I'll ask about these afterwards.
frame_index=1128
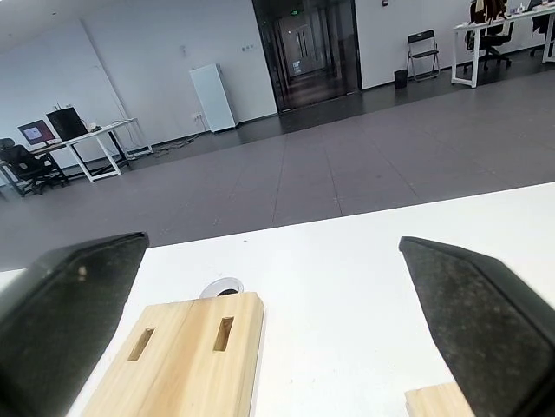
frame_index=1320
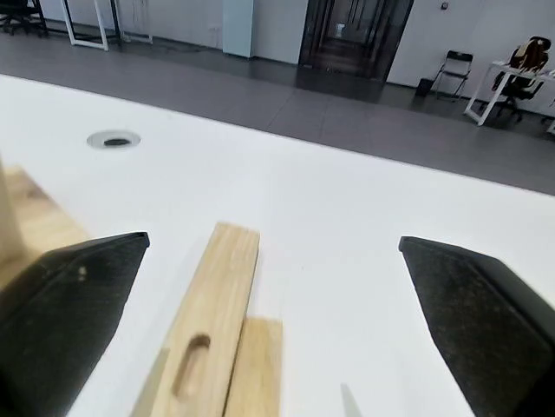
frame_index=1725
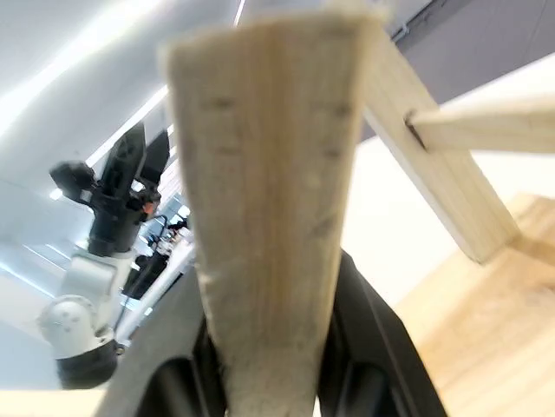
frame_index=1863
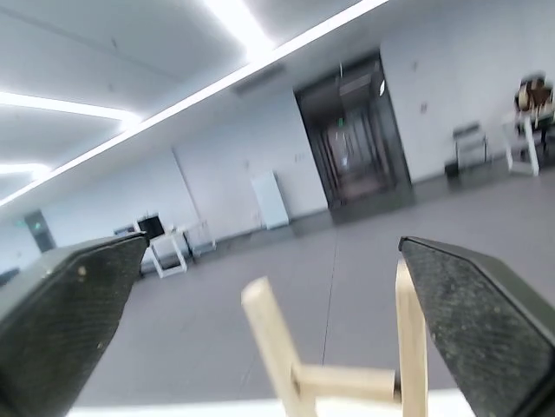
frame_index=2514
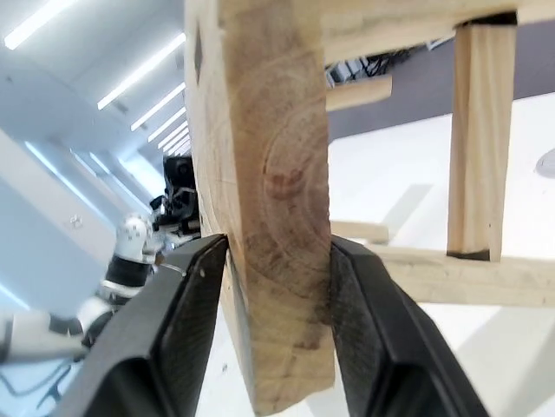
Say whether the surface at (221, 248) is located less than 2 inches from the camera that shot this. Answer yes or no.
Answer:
no
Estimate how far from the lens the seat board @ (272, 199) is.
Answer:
3.2 inches
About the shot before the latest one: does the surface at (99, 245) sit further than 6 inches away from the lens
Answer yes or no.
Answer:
no
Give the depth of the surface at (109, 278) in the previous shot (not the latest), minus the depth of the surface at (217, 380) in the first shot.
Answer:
-6.1 inches
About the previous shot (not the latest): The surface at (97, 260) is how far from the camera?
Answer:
2.8 inches
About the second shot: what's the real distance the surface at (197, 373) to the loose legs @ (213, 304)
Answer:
1.6 inches
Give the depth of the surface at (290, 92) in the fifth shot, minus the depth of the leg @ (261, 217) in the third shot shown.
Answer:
1.1 inches
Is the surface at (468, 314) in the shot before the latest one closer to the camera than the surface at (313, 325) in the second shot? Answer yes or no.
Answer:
yes
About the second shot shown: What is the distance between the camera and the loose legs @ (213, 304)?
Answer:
6.3 inches
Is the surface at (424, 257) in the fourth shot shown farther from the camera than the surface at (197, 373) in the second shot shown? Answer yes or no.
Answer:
no
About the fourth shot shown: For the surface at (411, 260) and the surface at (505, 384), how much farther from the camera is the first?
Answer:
1.4 inches
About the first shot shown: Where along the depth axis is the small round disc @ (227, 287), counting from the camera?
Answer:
13.3 inches
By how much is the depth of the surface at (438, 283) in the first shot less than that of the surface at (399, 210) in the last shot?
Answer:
11.6 inches
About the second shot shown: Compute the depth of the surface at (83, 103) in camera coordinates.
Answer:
15.8 inches
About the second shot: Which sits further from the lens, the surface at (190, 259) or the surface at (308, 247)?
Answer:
the surface at (308, 247)
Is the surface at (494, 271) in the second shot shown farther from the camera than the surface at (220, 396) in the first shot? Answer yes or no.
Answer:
no
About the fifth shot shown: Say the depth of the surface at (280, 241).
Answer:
3.3 inches
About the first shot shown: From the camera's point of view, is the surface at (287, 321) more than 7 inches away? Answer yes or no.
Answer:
yes
